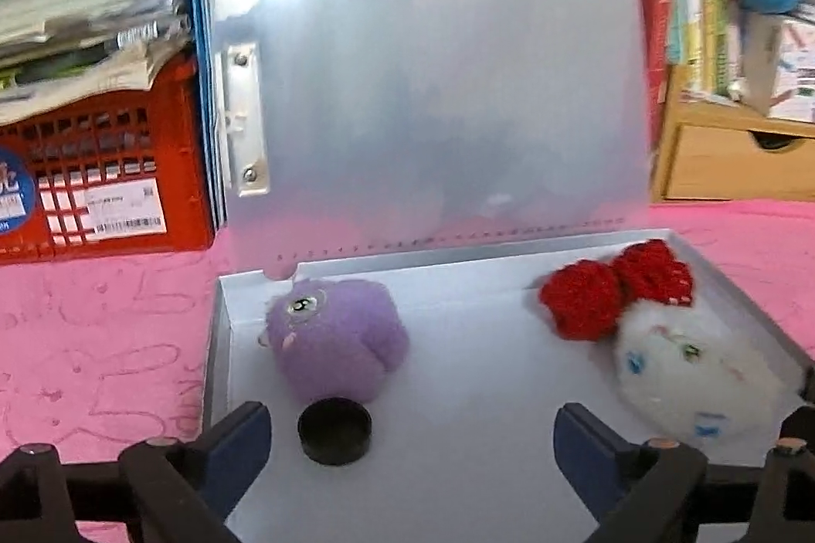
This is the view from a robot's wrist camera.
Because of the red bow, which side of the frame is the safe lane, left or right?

Left.

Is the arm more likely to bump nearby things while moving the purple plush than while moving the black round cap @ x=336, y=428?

Yes.

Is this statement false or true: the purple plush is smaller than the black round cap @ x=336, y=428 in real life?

False.

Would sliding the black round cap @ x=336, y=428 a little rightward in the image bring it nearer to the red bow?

Yes.

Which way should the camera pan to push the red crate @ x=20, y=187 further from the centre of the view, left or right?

Right.

